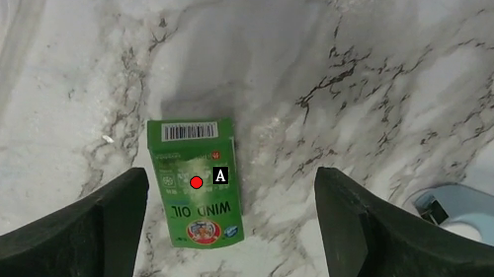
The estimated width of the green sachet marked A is 0.034 m.
